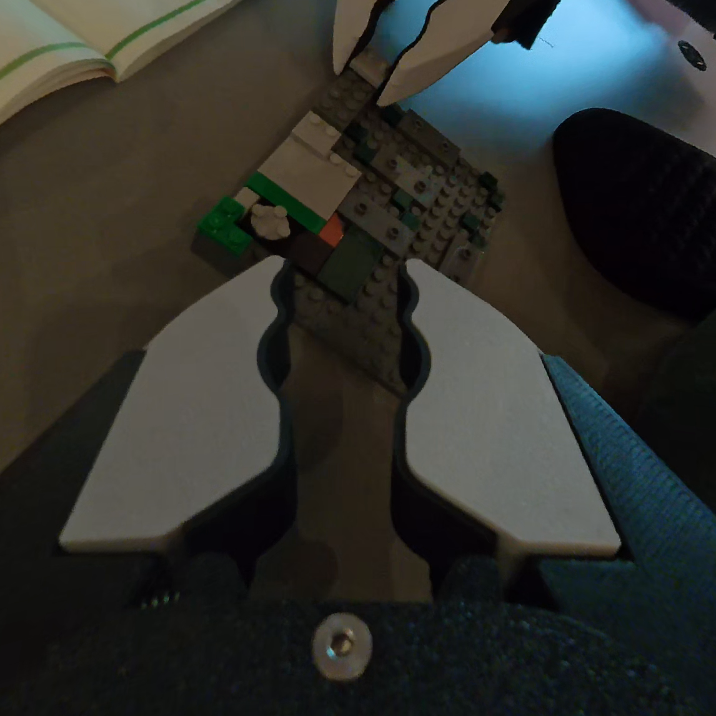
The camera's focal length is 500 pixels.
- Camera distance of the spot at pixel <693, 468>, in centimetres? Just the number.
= 20.0
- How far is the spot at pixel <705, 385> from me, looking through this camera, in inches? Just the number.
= 8.4
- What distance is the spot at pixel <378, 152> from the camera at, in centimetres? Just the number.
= 21.1
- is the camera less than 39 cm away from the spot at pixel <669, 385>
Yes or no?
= Yes.
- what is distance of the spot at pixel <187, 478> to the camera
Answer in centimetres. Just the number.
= 7.2
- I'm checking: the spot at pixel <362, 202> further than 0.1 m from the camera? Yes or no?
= Yes.
